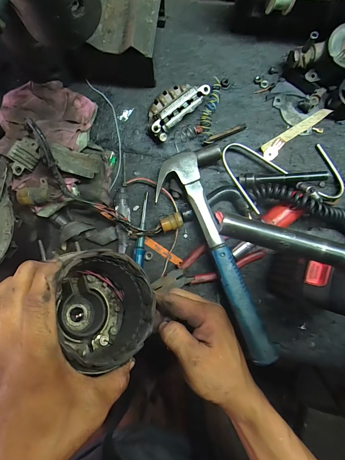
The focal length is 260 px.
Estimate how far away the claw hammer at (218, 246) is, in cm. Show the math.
Opposite edges: (195, 152), (255, 363)
Physical span across the line of sight: about 33.7 cm
Span in the image = sqrt((255 - 195)^2 + (363 - 152)^2) = 219 px
Distance = focal length * physical span / span in the image = 260 * 33.7 / 219 = 40.0 cm
